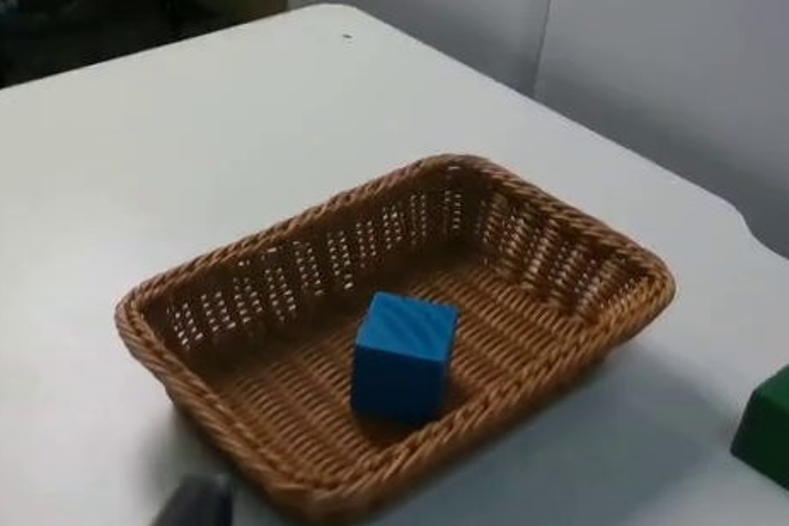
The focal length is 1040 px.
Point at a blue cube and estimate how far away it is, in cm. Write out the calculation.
Position in the image: (403, 354)
Edges: (392, 421), (411, 298)
Apparent size = sqrt((411 - 392)^2 + (421 - 298)^2) = 124 px
True size: about 7.1 cm
Depth = focal length * true size / apparent size = 1040 * 7.1 / 124 = 59.5 cm
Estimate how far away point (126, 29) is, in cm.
269.6
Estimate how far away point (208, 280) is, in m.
0.618
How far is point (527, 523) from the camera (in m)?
0.549
